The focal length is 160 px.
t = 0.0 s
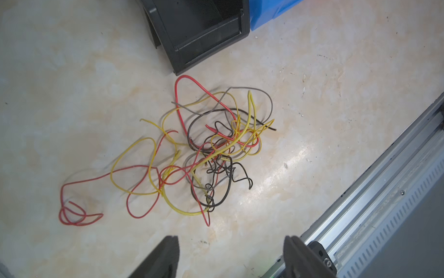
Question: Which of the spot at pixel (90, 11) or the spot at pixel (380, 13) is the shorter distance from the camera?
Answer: the spot at pixel (90, 11)

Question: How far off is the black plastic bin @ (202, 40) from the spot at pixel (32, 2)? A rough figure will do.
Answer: I get 20 centimeters.

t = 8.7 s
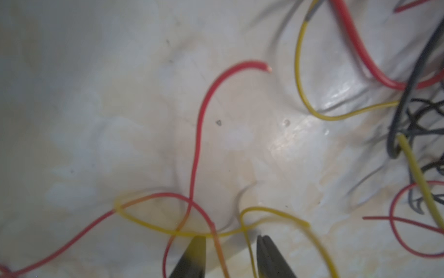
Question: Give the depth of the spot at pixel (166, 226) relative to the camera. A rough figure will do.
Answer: Depth: 9 centimeters.

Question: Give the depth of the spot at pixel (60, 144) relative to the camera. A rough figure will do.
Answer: Looks like 7 centimeters.

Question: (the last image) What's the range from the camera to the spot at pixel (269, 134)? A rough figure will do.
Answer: 8 centimeters from the camera.

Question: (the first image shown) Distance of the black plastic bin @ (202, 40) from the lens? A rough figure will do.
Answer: Maybe 21 centimeters.

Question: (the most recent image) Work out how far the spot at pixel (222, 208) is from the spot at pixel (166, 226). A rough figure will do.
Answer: Around 3 centimeters.

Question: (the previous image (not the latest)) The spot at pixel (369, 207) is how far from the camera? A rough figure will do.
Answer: Around 30 centimeters.

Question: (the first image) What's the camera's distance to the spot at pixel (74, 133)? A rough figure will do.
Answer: Depth: 21 centimeters.

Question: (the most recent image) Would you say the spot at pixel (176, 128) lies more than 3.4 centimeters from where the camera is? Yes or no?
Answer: Yes.

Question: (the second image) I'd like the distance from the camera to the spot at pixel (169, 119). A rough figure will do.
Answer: 7 centimeters.

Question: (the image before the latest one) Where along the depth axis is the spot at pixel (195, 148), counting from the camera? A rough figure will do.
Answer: It's about 24 centimeters away.

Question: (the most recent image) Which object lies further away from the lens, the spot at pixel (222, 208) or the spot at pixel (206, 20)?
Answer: That's the spot at pixel (222, 208).

